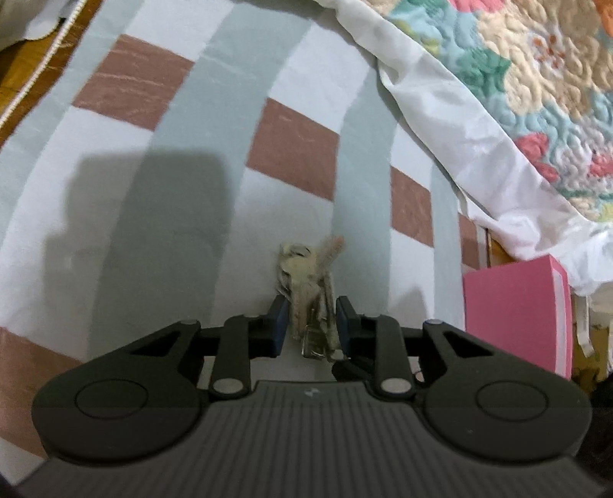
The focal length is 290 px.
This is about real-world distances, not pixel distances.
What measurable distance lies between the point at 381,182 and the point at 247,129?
0.129 metres

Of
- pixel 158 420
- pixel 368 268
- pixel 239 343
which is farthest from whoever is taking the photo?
pixel 368 268

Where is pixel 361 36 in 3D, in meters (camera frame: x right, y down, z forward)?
(0.044, -0.169, 0.195)

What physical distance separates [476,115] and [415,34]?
112 mm

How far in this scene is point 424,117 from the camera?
25.3cm

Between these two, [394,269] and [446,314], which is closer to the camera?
[394,269]

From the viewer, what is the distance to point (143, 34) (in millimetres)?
144

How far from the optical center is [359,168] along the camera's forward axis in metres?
0.241

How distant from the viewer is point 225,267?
0.516 feet

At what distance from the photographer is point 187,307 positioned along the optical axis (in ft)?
0.458

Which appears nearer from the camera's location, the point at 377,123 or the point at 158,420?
the point at 158,420

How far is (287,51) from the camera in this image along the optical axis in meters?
0.197

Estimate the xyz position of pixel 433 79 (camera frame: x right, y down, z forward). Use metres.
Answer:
(0.117, -0.149, 0.223)

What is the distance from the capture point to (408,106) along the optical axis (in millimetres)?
248

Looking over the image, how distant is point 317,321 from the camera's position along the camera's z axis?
0.549ft

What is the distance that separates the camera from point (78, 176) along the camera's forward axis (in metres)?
0.118

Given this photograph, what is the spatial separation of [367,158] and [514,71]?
18.7cm

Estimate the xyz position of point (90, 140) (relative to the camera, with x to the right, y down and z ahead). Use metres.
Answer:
(-0.129, -0.057, 0.125)

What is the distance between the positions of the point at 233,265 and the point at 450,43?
255mm

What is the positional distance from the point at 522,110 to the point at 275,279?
0.993ft

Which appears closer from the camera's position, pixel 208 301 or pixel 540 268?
pixel 208 301

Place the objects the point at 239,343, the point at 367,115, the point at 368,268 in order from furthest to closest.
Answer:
1. the point at 367,115
2. the point at 368,268
3. the point at 239,343

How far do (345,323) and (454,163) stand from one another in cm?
27.0
